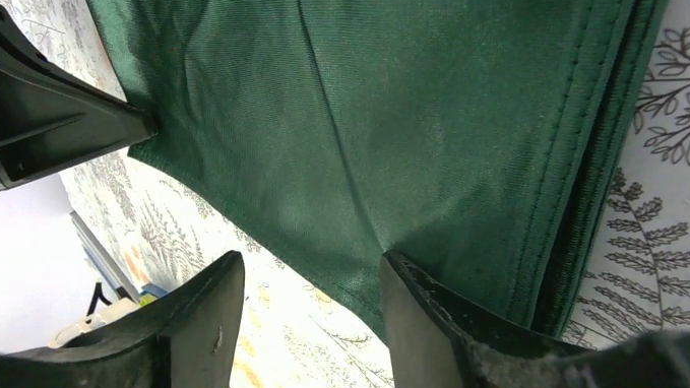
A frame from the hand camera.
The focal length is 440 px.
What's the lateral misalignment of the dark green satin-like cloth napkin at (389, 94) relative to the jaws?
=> Right by 0.02 m
